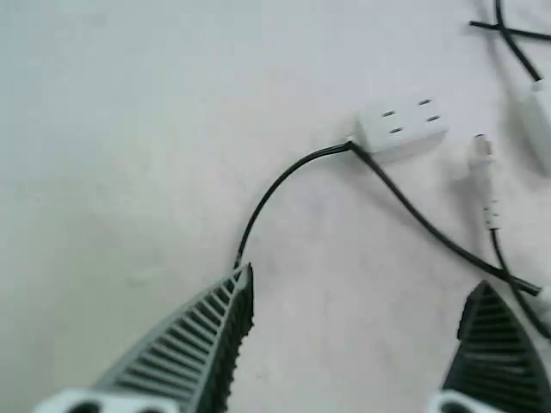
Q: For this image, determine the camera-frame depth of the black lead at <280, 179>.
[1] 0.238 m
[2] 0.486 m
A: 1
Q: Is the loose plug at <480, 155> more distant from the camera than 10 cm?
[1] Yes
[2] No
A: 1
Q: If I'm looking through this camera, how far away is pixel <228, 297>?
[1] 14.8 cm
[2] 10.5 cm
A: 2
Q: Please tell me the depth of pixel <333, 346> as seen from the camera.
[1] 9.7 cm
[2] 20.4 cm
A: 2
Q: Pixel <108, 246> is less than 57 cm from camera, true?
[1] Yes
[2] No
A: 1
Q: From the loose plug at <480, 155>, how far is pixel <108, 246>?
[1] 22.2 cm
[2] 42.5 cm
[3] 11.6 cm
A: 1
